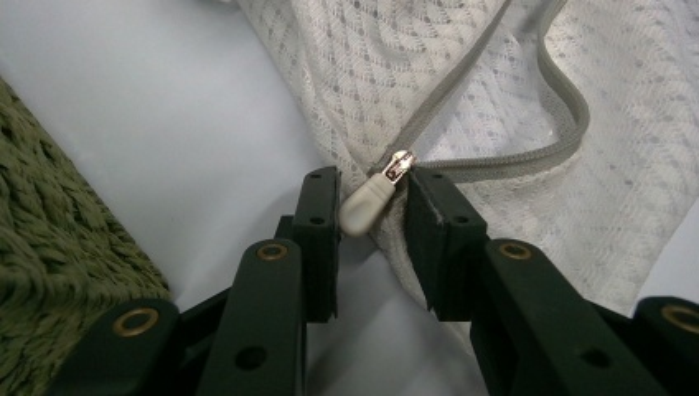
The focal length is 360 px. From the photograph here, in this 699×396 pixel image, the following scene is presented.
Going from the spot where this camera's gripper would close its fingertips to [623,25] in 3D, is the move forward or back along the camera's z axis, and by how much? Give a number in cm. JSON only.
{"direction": "forward", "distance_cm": 2.5}

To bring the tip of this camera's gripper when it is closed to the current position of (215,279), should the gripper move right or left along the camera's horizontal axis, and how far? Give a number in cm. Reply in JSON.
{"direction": "left", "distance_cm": 4.9}

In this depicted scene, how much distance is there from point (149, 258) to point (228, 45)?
0.078 m

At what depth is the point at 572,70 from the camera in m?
0.125

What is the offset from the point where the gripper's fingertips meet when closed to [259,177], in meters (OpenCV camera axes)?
(-0.039, -0.009, 0.003)

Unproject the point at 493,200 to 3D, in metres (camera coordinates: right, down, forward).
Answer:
(0.041, 0.001, 0.103)

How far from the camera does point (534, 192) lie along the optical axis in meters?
0.105

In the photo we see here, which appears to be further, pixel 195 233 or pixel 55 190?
pixel 195 233

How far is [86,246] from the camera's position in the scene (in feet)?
0.249

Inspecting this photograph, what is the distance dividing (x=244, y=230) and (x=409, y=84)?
66 mm

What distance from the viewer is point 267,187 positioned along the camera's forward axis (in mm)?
114

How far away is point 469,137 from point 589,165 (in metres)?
0.038

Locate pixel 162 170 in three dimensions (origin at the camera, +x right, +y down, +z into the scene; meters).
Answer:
(-0.060, -0.009, 0.113)

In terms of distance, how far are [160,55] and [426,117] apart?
9.5cm

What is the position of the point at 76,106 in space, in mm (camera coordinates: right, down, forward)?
(-90, -30, 117)

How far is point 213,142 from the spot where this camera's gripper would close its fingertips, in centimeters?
5.8

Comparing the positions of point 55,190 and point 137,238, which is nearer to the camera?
point 55,190

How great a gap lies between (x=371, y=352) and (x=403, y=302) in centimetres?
1.6

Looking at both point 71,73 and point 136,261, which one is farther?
point 71,73

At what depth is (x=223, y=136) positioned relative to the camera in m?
0.118

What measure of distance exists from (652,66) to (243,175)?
15.1cm

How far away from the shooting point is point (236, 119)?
0.393ft

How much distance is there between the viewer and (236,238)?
0.109 metres

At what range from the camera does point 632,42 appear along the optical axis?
135 millimetres

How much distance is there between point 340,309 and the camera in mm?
104
